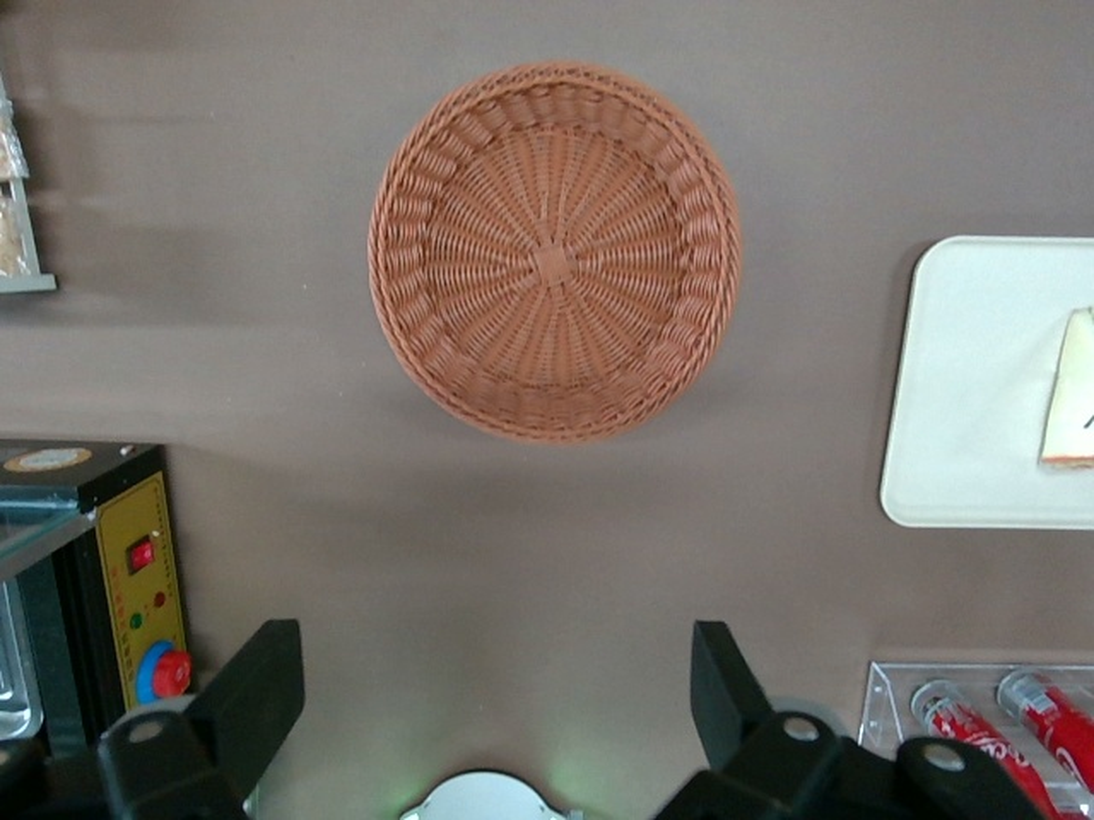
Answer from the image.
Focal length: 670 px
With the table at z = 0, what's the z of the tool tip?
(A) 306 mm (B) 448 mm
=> B
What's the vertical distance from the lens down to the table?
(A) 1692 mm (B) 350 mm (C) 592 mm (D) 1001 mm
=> C
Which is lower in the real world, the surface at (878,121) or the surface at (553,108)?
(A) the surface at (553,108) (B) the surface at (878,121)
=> B
